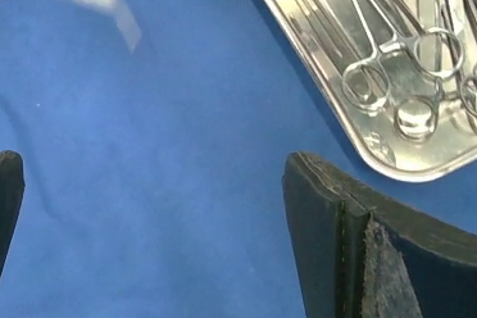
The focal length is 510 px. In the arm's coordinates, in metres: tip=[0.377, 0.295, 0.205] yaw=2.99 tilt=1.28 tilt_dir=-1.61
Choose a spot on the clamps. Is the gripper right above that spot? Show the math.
Clamps: pixel (384, 48)
Spot straight below the gripper: (258, 234)
Offset right in the image ~ 0.087 m
Offset up in the image ~ 0.108 m
Image right, in the arm's axes = (cos(yaw), sin(yaw)) = (cos(2.99), sin(2.99)) = (-0.989, 0.151)
Image up, in the arm's axes = (-sin(yaw), cos(yaw)) = (-0.151, -0.989)
Move = offset right * image right + offset up * image up = 0.087 * (-0.989, 0.151) + 0.108 * (-0.151, -0.989) = (-0.102, -0.094) m
New position = tip + move = (0.377, 0.295) + (-0.102, -0.094) = (0.275, 0.201) m
Distance to move = sqrt((-0.102)**2 + (-0.094)**2) = 0.139 m
Lined up (within 0.02 m)? 0.139 >= 0.02, so no
